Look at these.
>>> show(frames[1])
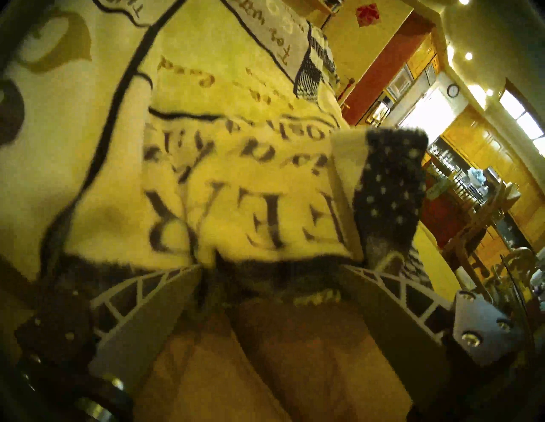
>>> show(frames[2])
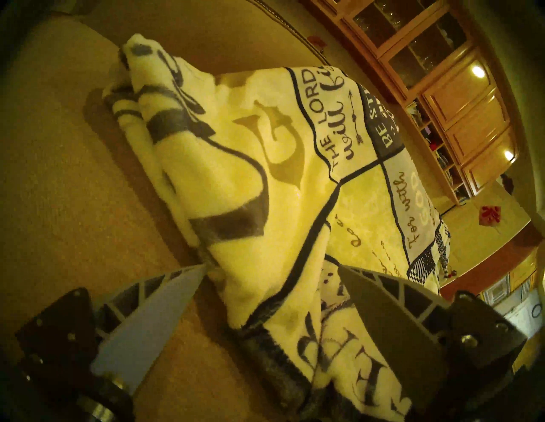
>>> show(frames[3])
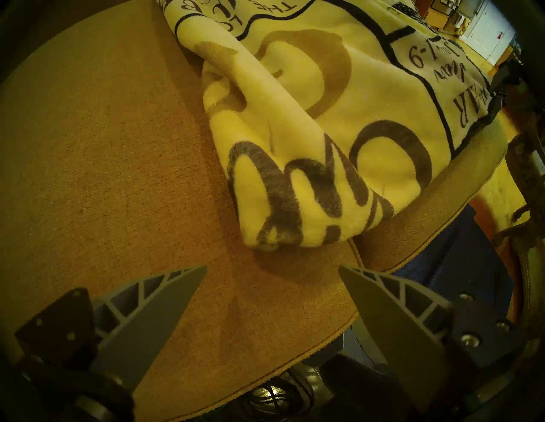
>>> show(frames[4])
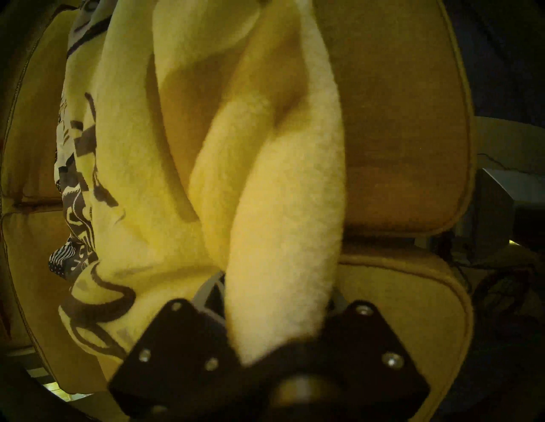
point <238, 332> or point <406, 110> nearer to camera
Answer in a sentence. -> Point <238, 332> is closer to the camera.
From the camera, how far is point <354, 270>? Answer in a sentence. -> The depth is 13.1 cm.
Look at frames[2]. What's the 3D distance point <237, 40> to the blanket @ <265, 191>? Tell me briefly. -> Around 31.9 cm.
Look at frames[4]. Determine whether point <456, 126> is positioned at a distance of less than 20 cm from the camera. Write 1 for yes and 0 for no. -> 1
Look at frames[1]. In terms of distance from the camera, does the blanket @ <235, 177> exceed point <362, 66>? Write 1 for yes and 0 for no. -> 0
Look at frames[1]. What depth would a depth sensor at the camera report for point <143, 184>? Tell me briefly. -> Roughly 12.9 cm.
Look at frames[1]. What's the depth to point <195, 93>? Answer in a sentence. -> That's 21.7 cm.
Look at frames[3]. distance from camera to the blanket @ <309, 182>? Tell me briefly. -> Depth: 14.8 cm.
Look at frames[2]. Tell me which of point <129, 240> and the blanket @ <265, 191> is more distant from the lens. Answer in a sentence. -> The blanket @ <265, 191> lies farther out.
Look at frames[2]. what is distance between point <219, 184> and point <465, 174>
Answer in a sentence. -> The distance is about 258.7 cm.
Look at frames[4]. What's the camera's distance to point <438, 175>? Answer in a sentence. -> The depth is 11.5 cm.
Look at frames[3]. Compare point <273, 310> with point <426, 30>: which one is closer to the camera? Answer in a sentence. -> The nearer one is point <273, 310>.
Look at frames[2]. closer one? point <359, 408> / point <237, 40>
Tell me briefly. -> Point <359, 408>, I think.
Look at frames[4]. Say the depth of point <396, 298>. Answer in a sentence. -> The depth is 11.7 cm.
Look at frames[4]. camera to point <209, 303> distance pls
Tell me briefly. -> Close to 8.2 cm.
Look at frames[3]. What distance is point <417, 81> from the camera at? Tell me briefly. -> Close to 19.8 cm.
